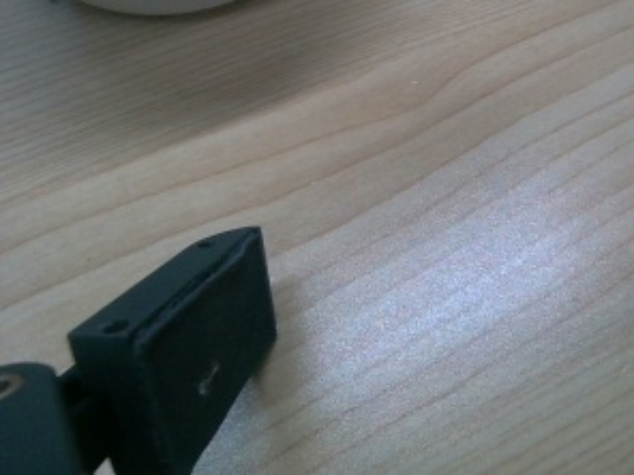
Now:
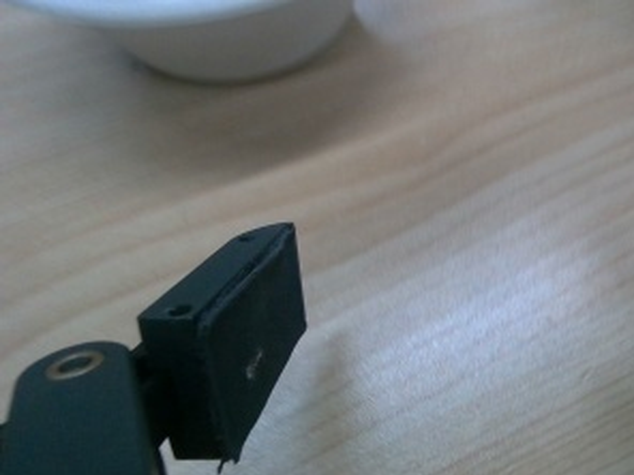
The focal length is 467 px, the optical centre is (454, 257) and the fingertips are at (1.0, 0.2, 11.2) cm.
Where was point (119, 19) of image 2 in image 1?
out of view
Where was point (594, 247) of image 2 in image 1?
[628, 207]
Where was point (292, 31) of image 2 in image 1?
out of view
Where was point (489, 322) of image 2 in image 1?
[503, 303]
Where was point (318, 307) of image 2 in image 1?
[289, 293]
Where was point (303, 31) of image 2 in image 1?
out of view
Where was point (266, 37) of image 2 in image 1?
out of view
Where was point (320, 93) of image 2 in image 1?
[285, 26]
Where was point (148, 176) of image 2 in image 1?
[77, 137]
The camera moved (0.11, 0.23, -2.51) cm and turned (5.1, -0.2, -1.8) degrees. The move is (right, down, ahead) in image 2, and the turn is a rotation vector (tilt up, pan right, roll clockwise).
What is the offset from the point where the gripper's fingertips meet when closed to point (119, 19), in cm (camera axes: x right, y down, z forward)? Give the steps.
In image 1: out of view, so can't triangulate
Depth by eye ≈ 11.4 cm
Right of the camera ≈ -8.3 cm
Down from the camera ≈ -5.9 cm
From the fingertips = (right, down, depth) - fingertips = (-8.3, -5.9, 11.4) - (1.0, 0.2, 11.2) = (-9.3, -6.1, 0.2) cm
If I closed now, would that point be between the fingertips? no
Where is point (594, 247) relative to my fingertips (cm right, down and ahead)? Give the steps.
In image 1: (628, 207)
Lens distortion: small
With the camera's turn undone = (628, 207) rotated by (-5.1, 0.2, 1.8) degrees = (630, 254)
Disparity in x = 630 - 594 = 36 px
Pixels from centre = 630 - 454 = 176 px
Depth = (focal length · move right - pixels from centre · move ahead) / disparity = (467 · 0.11 - 176 · (-2.51)) / 36 = (51.37 - (-441.76)) / 36 = 493.13 / 36 = 13.7 cm
Right of the camera = (x - centre x) · depth / focal length = (594 - 454) · 13.7 / 467 = 4.1 cm
Down from the camera = (y - centre y) · depth / focal length = (247 - 257) · 13.7 / 467 = -0.3 cm
From the fingertips = (right, down, depth) - fingertips = (4.1, -0.3, 13.7) - (1.0, 0.2, 11.2) = (3.1, -0.5, 2.5) cm
If I closed now, would that point be between the fingertips? no
